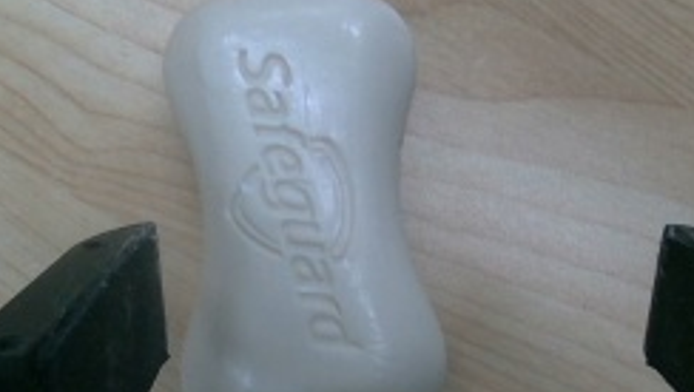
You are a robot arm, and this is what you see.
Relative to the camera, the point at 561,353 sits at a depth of 0.137 m.
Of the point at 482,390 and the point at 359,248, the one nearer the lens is the point at 359,248.
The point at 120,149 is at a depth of 0.143 m.
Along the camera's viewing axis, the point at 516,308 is 0.139 m out.
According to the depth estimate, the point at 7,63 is 0.145 m from the camera.
